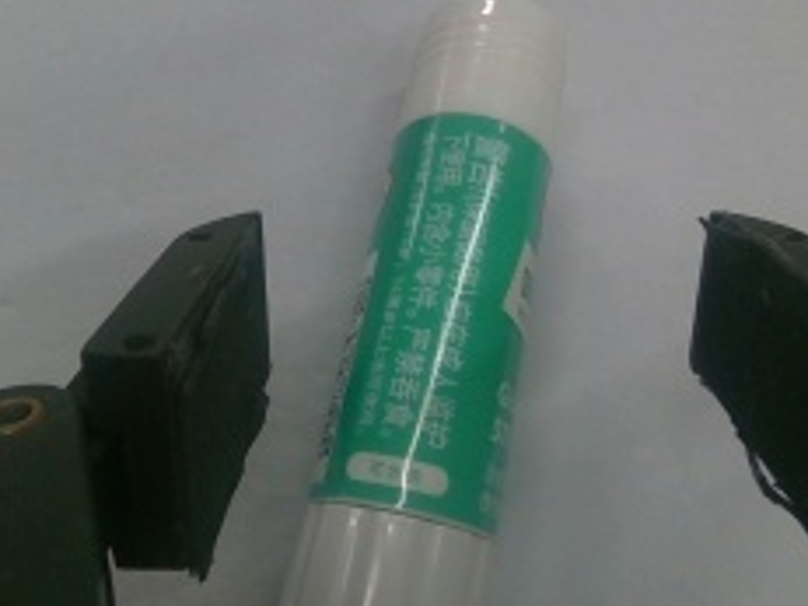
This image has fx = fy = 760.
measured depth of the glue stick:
3 in
